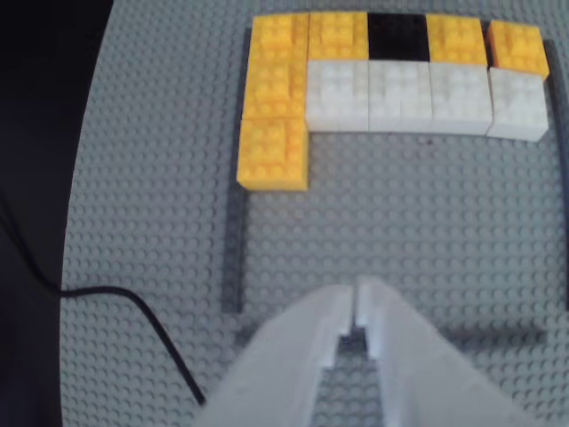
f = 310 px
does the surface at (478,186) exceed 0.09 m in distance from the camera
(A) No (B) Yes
B

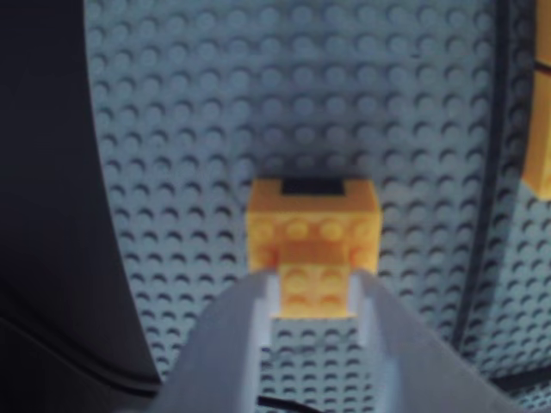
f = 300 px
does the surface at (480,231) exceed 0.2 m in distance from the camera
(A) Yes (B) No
B

